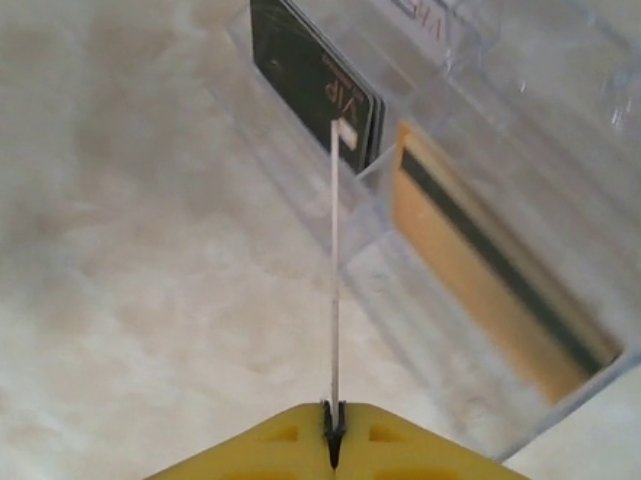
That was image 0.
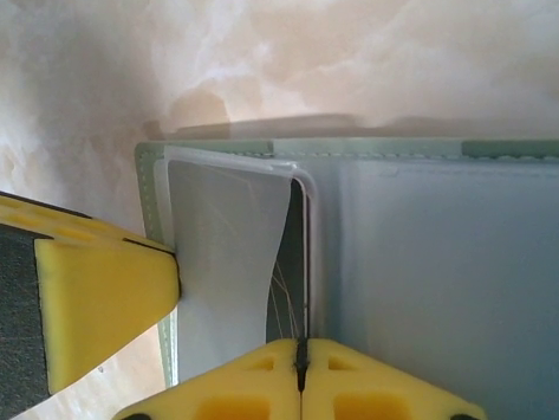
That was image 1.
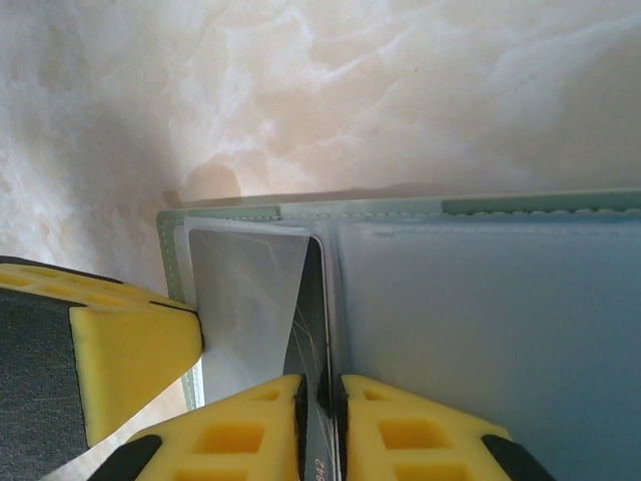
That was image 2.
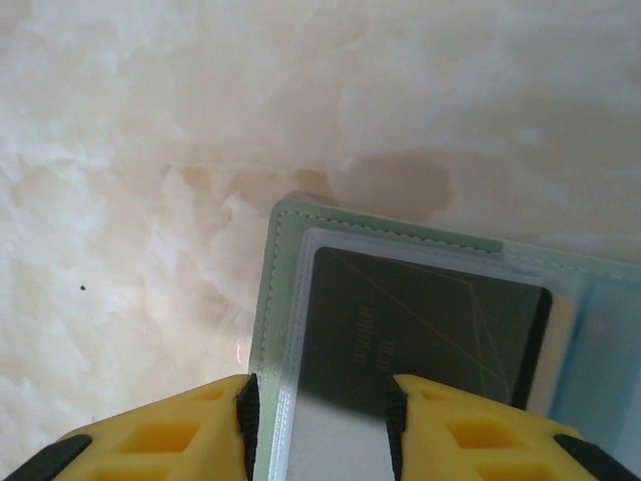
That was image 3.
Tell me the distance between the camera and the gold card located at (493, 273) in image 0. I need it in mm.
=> 166 millimeters
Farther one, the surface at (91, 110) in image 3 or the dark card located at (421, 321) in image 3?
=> the surface at (91, 110) in image 3
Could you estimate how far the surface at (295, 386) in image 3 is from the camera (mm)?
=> 115 millimeters
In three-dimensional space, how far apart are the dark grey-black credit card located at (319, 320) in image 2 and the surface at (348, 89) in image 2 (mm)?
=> 54 millimeters
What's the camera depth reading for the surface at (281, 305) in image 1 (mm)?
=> 113 millimeters
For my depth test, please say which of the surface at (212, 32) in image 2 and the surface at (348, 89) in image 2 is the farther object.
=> the surface at (212, 32) in image 2
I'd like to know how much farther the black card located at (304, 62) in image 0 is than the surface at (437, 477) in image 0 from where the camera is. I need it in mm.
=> 141 millimeters
